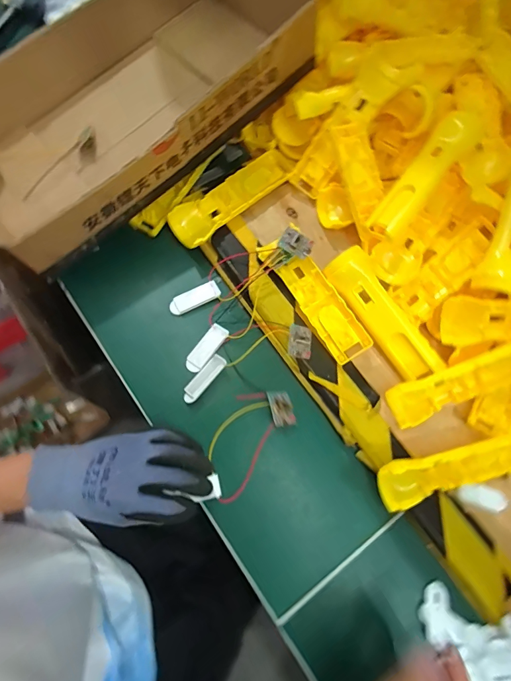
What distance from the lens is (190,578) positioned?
45.0cm

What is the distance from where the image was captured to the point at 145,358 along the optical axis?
41.2 centimetres

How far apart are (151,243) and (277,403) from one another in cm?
24.1

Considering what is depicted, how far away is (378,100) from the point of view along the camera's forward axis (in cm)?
43.9

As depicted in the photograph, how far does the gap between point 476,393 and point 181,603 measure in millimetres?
399

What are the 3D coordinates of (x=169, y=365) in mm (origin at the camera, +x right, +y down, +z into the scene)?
(-93, 28, 412)

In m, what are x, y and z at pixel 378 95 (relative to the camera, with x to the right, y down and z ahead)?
(0.140, -0.281, 0.436)

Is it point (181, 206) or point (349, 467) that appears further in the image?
point (181, 206)

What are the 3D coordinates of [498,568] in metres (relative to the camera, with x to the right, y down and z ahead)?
(0.234, 0.220, 0.366)

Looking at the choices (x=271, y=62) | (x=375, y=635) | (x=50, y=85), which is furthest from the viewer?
(x=50, y=85)

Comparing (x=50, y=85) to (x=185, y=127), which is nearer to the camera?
(x=185, y=127)

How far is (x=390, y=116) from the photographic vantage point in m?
0.48

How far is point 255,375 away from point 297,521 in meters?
0.16

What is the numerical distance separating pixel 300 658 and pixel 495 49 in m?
0.69

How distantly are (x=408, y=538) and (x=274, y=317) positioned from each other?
0.27 metres

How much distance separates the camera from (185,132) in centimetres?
38.5

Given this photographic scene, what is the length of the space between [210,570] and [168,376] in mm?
241

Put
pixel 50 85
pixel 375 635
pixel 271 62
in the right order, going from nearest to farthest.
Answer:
pixel 375 635 < pixel 271 62 < pixel 50 85

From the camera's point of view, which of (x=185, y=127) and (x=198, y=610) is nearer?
(x=185, y=127)

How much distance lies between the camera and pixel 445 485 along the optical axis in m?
0.38

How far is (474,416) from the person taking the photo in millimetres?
403

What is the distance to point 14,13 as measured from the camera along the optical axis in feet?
1.71

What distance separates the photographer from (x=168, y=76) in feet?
1.62
